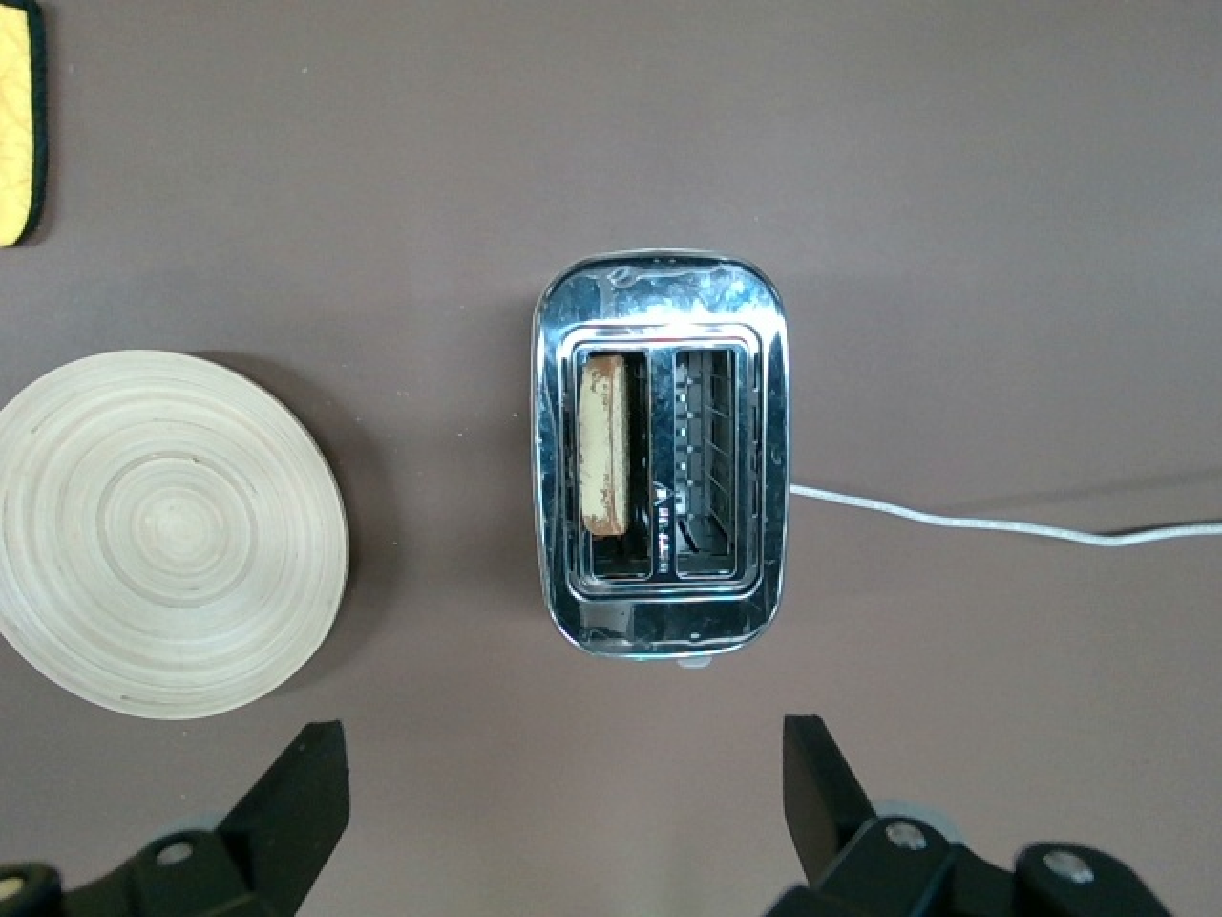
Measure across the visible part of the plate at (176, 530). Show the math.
Physical span ≈ 30.1 cm
Opposite edges: (173, 354), (173, 717)
Span in pixels = 717 - 354 = 363 px
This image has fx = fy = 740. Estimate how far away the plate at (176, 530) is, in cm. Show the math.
Distance = focal length × physical span / span in pixels = 740 × 30.1 / 363 = 61.4 cm
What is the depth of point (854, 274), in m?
0.600
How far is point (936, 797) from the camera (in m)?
0.681
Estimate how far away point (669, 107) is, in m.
0.575
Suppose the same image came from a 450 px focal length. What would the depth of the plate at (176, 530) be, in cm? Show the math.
Distance = focal length × physical span / span in pixels = 450 × 30.1 / 363 = 37.3 cm
